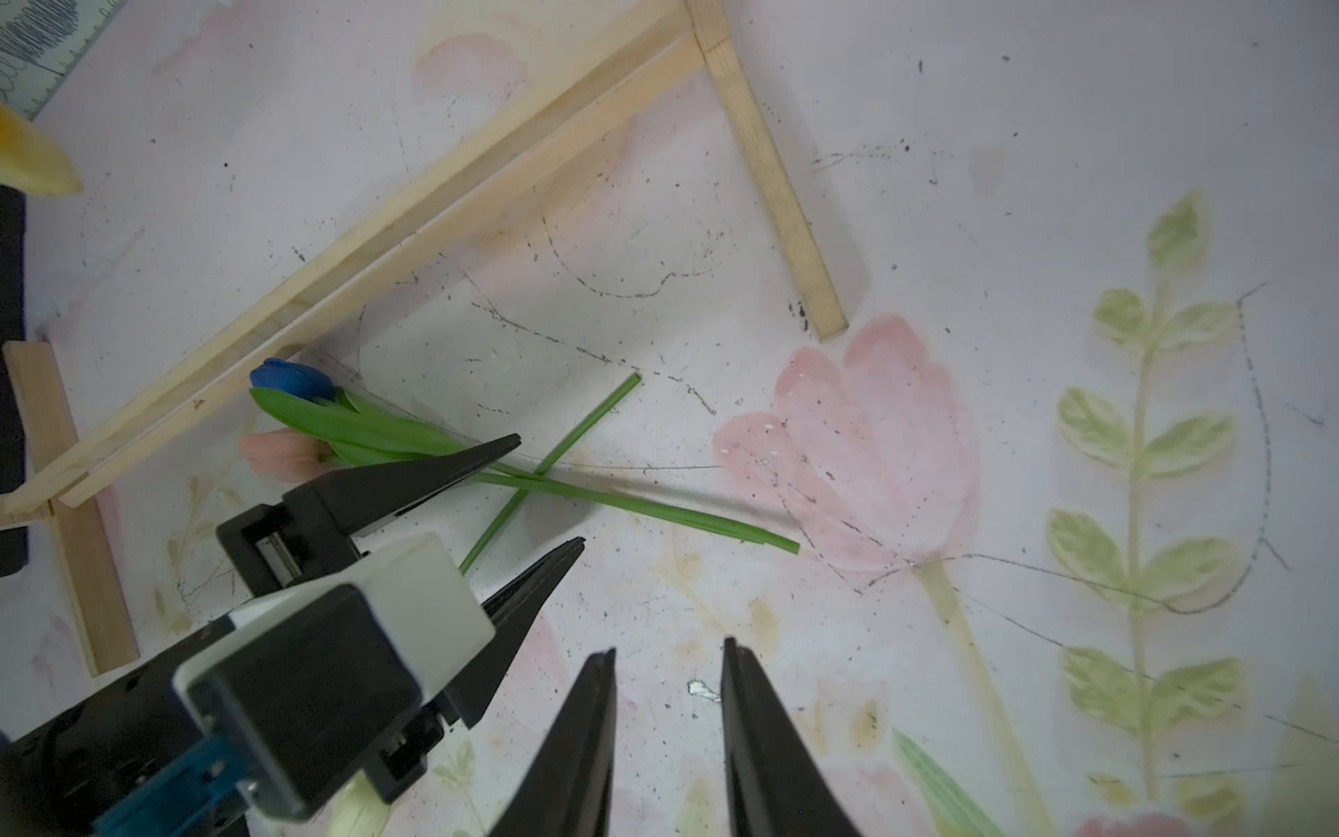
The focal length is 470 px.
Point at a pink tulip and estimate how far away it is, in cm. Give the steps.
Location: (858, 460)
Edges: (752, 500), (962, 415)
Apparent size = √((962 - 752)² + (500 - 415)²) = 227 px
True size ≈ 9.5 cm
Depth = focal length × true size / apparent size = 470 × 9.5 / 227 = 19.7 cm
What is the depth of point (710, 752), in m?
0.233
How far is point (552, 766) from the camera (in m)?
0.066
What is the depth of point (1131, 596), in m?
0.178
